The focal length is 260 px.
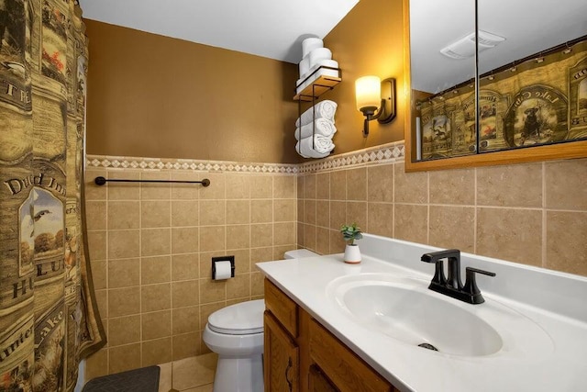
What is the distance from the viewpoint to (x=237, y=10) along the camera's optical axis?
1524 millimetres

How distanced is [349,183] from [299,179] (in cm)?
65

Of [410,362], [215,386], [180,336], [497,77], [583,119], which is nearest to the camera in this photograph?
[410,362]

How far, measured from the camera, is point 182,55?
5.88ft

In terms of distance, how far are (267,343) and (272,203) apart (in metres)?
1.04

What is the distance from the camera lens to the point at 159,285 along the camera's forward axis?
1.71 metres

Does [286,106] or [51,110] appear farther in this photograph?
[286,106]

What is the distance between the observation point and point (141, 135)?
1.69 m

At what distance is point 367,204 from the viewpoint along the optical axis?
133 cm

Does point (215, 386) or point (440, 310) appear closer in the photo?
point (440, 310)

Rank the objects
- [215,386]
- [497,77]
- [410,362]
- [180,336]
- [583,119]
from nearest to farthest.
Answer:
1. [410,362]
2. [583,119]
3. [497,77]
4. [215,386]
5. [180,336]

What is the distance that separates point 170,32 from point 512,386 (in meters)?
2.21

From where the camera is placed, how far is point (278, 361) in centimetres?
102

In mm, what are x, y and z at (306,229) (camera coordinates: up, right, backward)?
(-241, 97, -1923)

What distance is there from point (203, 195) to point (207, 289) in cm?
66

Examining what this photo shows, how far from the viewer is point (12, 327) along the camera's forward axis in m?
0.58

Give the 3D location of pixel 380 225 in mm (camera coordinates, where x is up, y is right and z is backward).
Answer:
(-139, 412, -1251)

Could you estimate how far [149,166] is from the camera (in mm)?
1699

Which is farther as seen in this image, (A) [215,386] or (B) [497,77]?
(A) [215,386]

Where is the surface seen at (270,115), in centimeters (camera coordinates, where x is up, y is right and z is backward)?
(61, -18, -200)

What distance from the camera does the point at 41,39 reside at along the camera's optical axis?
78 centimetres

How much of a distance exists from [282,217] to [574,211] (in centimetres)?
159

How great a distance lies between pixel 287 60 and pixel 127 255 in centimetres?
178
